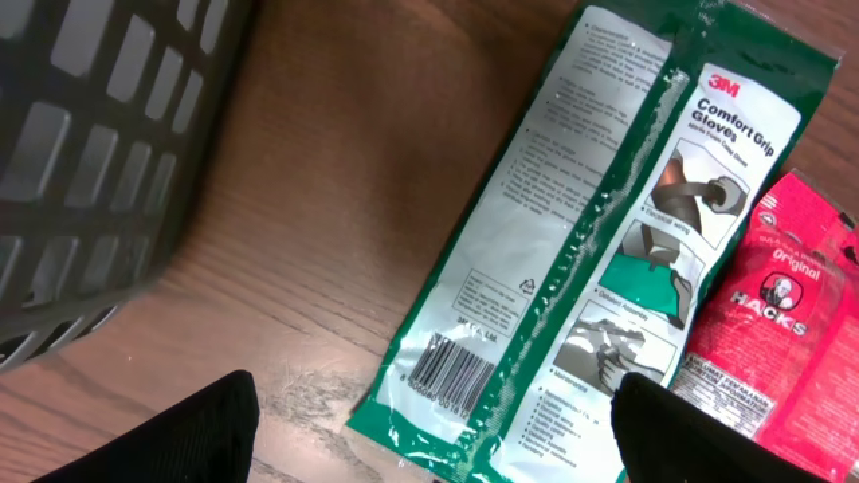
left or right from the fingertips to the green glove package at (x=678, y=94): Right.
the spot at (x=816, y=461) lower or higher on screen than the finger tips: Lower.
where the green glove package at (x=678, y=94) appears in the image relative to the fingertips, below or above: Above.
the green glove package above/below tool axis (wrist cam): 45 millimetres up.
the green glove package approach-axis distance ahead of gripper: 163 millimetres.
